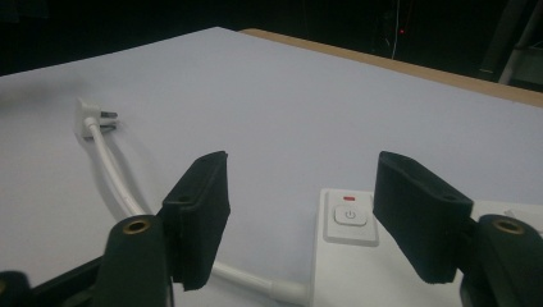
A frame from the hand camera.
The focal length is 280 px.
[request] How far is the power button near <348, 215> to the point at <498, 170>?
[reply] 15.1 centimetres
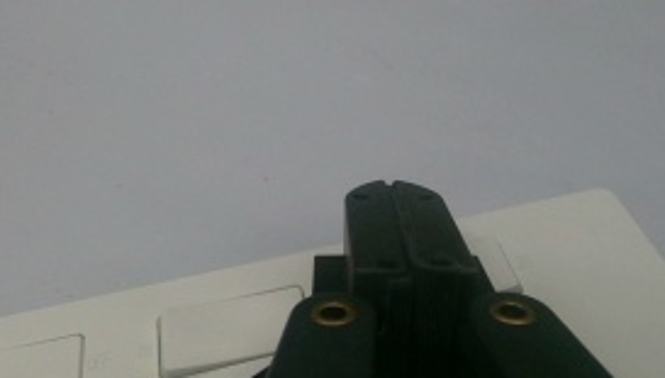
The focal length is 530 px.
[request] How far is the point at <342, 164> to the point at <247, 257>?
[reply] 4.2 centimetres
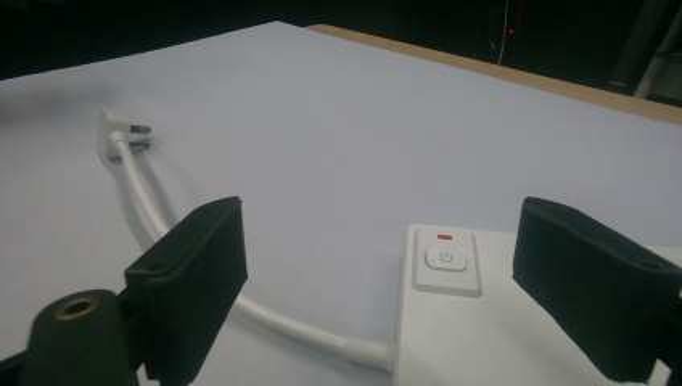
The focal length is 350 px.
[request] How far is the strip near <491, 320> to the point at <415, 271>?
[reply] 3.5 centimetres
